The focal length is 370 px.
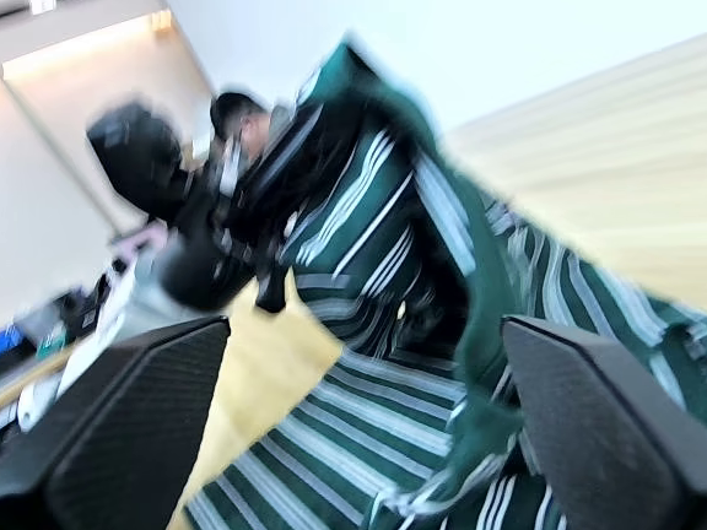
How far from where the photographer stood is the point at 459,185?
0.154 m

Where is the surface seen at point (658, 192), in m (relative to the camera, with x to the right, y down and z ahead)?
(0.239, -0.057, 0.287)

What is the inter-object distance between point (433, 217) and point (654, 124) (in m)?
0.387

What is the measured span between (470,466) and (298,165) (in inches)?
6.32

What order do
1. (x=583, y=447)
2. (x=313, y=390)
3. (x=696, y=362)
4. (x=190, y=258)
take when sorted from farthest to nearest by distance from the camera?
(x=313, y=390) → (x=190, y=258) → (x=696, y=362) → (x=583, y=447)

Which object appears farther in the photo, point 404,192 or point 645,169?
point 645,169

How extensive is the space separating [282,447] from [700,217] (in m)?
0.320

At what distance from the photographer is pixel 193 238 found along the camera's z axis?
20.9cm

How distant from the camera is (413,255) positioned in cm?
18.2

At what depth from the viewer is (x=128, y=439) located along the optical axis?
0.201ft

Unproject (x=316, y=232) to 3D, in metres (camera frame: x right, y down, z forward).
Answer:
(-0.018, -0.015, 0.179)

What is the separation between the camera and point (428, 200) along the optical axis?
0.163 metres

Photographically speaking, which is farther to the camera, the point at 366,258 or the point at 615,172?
the point at 615,172

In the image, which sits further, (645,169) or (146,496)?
(645,169)

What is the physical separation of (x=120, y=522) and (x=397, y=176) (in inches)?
5.79

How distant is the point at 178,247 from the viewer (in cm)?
21.2

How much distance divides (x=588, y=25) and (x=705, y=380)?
0.857 metres

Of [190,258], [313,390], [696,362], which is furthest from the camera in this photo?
[313,390]

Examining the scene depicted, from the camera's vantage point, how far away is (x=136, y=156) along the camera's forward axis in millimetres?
225

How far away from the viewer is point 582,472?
0.063 m

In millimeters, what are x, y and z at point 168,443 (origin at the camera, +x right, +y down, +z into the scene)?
(-36, 35, 72)

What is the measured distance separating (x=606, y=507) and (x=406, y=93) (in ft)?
0.494

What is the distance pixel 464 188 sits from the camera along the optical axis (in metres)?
0.154
